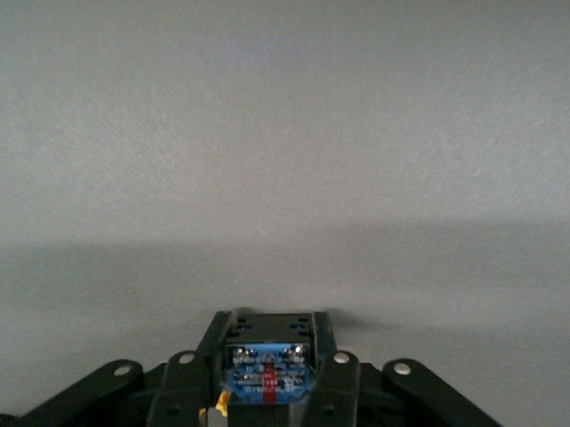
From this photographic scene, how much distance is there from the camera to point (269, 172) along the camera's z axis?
0.160 meters

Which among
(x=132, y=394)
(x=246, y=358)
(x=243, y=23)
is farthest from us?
(x=243, y=23)

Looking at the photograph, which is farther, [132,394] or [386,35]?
[386,35]

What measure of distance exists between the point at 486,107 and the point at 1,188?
0.758 feet

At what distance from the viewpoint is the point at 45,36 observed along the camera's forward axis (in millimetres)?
158

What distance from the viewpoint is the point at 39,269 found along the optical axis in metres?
0.166

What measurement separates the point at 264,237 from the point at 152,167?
0.062 meters

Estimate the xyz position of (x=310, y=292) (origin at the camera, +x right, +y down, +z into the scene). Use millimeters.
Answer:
(11, 37, 164)

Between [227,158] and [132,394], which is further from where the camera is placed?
[227,158]

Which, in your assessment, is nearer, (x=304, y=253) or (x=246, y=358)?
(x=246, y=358)

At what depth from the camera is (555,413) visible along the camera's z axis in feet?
0.542

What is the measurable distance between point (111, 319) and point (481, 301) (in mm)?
178

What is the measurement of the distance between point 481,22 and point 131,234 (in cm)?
18.8

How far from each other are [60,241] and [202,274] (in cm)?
7.1

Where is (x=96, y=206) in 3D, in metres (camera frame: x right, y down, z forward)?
(-0.091, -0.004, 0.163)

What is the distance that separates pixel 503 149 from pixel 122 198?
0.588 feet

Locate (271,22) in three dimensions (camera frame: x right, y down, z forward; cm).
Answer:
(-0.7, -8.7, 15.6)

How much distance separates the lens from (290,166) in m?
0.160

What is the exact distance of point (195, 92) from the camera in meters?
0.159

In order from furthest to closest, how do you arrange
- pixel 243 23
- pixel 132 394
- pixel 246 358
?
1. pixel 243 23
2. pixel 246 358
3. pixel 132 394

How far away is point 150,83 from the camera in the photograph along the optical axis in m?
0.159

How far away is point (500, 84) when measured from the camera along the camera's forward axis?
0.509 ft

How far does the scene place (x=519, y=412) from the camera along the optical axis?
0.543 feet
